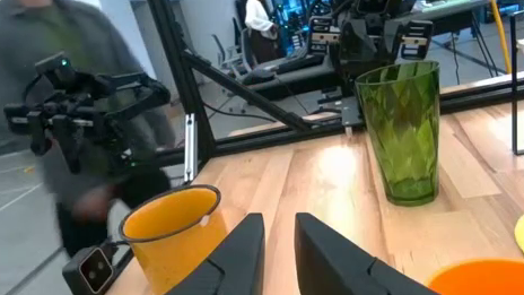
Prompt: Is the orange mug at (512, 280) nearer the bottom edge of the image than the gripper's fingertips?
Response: Yes.

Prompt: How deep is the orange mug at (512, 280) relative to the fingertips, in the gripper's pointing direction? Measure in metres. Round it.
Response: Still 0.07 m.

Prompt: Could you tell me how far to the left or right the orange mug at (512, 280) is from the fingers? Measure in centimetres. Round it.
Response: Probably 14 cm right.

